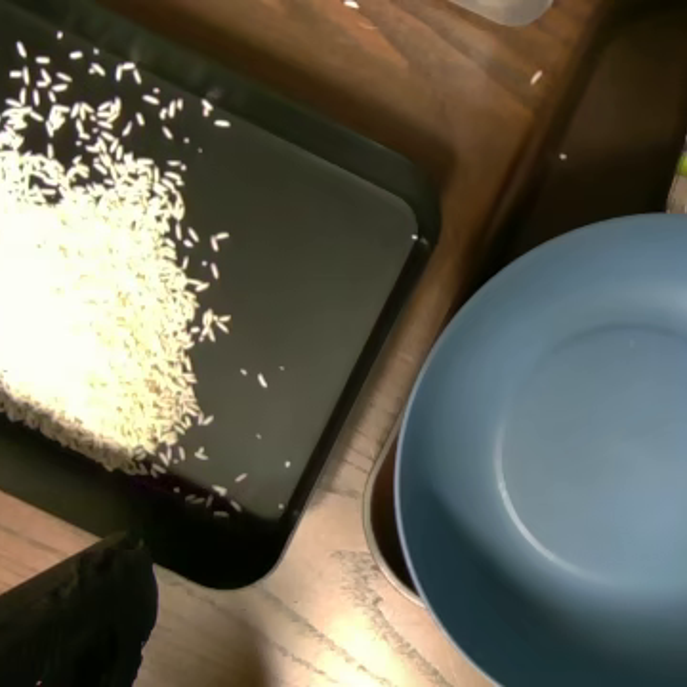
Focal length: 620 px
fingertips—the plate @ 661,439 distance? About 209 millimeters
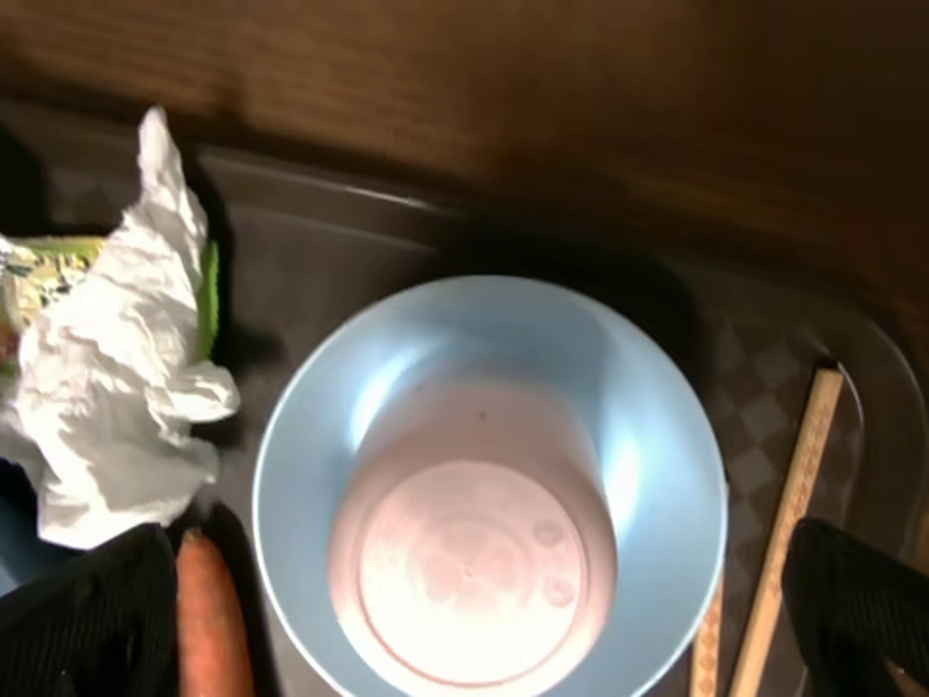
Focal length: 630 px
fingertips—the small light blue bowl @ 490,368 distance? About 67 millimeters
